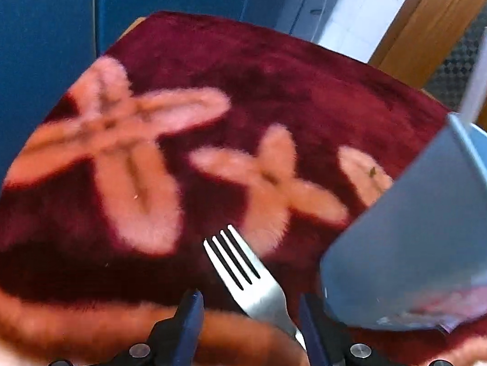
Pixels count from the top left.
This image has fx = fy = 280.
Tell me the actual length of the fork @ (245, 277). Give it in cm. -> 6.6 cm
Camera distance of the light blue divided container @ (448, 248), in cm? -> 8.2 cm
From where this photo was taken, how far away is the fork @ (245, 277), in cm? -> 14.3 cm
